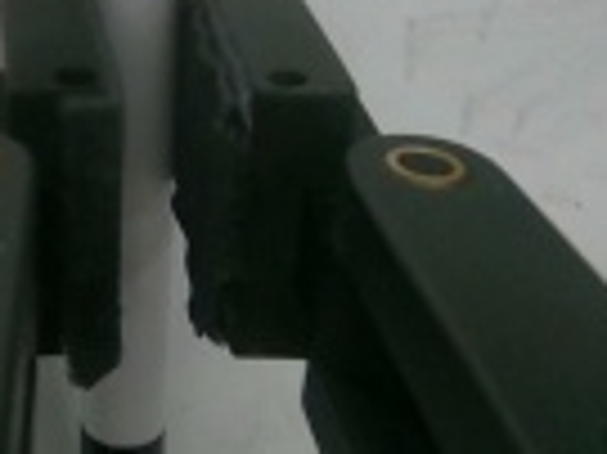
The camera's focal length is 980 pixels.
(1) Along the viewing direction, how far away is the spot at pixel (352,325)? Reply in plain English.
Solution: The camera is separated from the spot at pixel (352,325) by 86mm.
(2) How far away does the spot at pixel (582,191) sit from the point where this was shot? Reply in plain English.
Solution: The scene depth at the spot at pixel (582,191) is 174mm.
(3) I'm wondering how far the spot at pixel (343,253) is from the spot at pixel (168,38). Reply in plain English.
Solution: The actual distance between the spot at pixel (168,38) and the spot at pixel (343,253) is close to 33mm.
